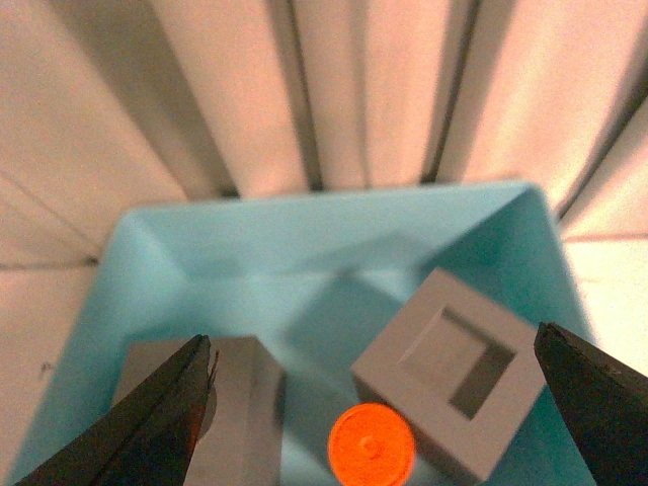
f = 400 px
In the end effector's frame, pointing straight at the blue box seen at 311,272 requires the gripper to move down.
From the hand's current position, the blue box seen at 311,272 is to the left.
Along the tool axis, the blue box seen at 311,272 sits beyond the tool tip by 23.3 cm.
